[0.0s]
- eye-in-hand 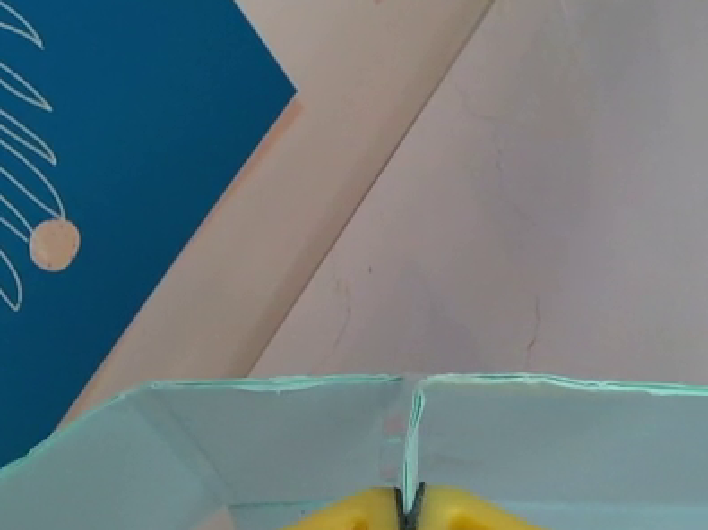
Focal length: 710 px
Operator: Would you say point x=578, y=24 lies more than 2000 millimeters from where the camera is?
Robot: nope
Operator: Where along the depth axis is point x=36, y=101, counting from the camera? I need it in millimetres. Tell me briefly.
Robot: Roughly 458 millimeters.
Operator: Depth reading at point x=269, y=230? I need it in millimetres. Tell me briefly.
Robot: The depth is 628 millimeters.
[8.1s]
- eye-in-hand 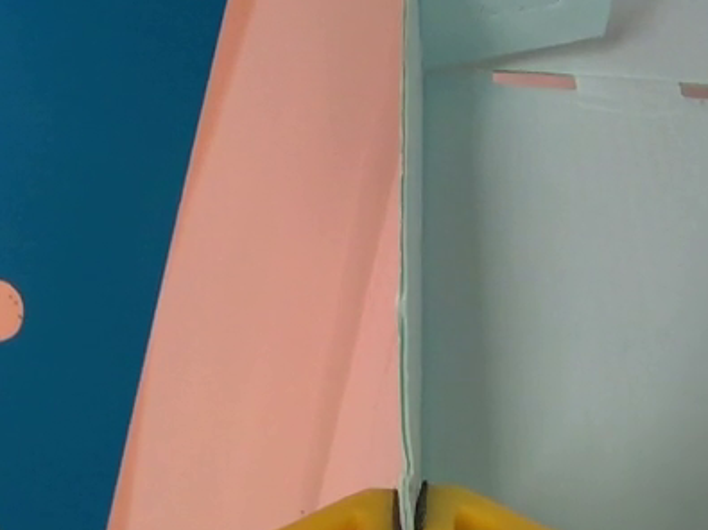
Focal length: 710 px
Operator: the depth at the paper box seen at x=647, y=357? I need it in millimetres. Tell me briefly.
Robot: 148 millimeters or so.
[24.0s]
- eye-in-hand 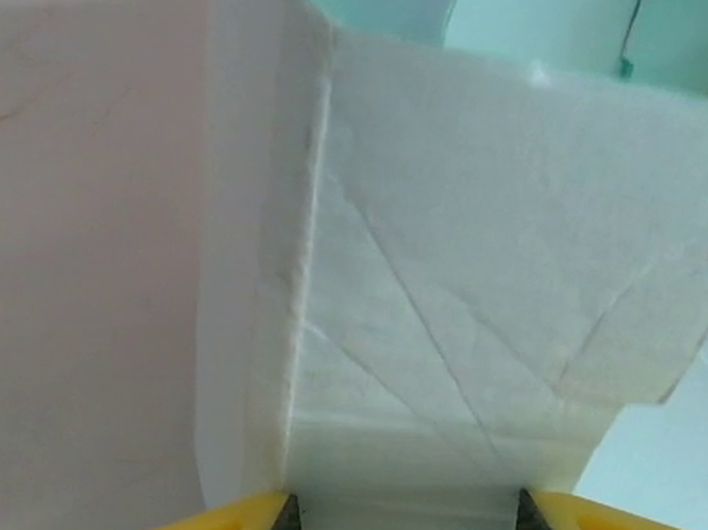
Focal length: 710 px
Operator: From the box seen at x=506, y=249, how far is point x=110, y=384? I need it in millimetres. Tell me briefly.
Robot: Around 158 millimeters.
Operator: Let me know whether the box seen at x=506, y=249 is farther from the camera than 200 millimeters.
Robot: nope
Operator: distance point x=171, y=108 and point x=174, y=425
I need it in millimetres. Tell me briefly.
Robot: It comes to 114 millimeters.
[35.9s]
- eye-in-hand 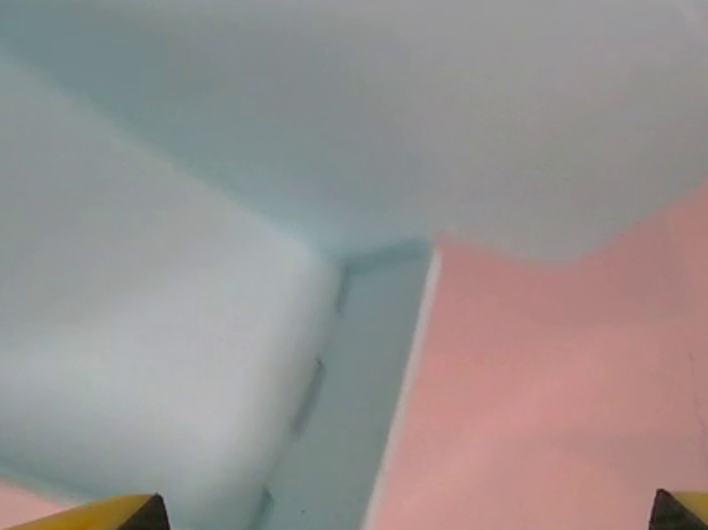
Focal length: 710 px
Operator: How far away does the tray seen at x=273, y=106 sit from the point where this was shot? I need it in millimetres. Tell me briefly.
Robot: About 195 millimeters from the camera.
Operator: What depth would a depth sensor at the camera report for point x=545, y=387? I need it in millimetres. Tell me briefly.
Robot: 309 millimeters from the camera.
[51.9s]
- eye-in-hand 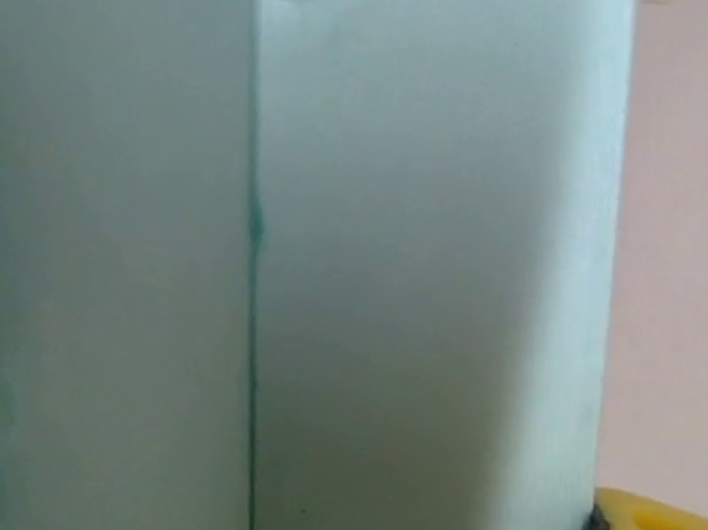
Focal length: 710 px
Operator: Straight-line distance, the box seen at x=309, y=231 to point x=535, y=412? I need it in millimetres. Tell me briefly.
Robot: Best guess: 31 millimeters.
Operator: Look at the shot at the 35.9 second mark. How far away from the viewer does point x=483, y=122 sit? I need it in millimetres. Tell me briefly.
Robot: About 189 millimeters.
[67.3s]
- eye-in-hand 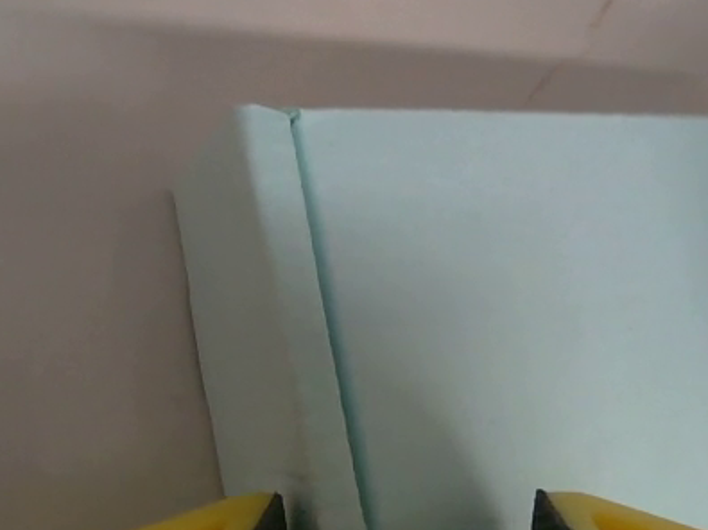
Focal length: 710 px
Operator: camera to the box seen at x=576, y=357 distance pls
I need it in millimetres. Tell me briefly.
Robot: 113 millimeters.
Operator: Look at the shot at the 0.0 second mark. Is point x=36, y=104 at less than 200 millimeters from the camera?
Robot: nope
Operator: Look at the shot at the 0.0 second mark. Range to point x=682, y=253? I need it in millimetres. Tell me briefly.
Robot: About 505 millimeters from the camera.
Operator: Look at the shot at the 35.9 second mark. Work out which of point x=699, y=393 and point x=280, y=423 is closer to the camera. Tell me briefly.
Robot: Point x=280, y=423, it seems.
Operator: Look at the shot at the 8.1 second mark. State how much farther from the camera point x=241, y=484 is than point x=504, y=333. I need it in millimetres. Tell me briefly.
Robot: It's 306 millimeters farther away.
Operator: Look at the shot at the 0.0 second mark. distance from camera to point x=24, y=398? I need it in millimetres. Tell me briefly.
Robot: Point x=24, y=398 sits about 497 millimeters away.
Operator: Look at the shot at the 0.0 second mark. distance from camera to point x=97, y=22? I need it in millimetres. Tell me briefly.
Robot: Depth: 476 millimeters.
